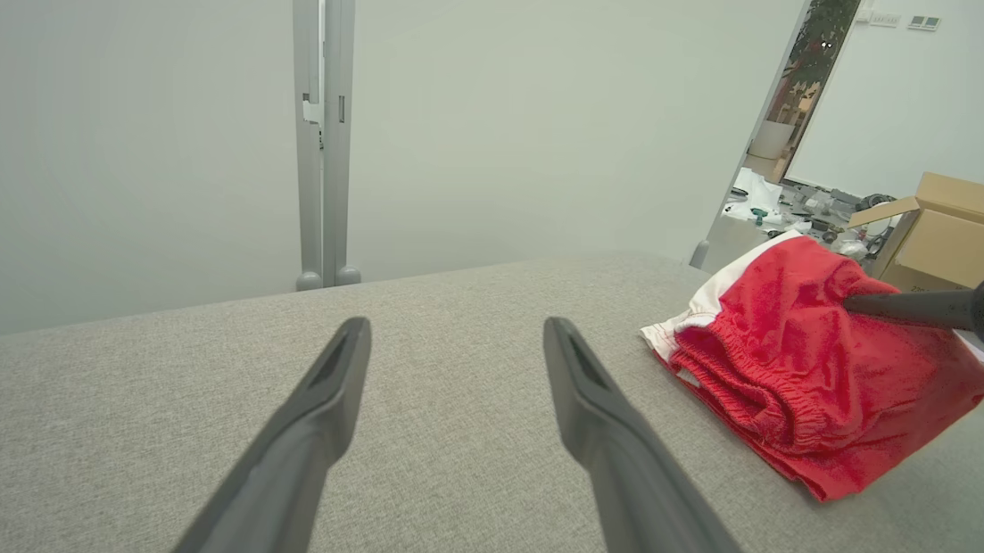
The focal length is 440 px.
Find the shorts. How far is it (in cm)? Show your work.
Position in the image: (803, 375)
Edge pixels: (742, 441), (889, 284)
Size in the image = sqrt((889 - 742)**2 + (441 - 284)**2) = 215 px
Actual size ~ 14.9 cm
Distance from the camera = focal length * actual size / size in the image = 440 * 14.9 / 215 = 30.5 cm
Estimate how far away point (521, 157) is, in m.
0.801
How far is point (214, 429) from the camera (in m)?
0.238
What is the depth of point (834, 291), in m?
0.300
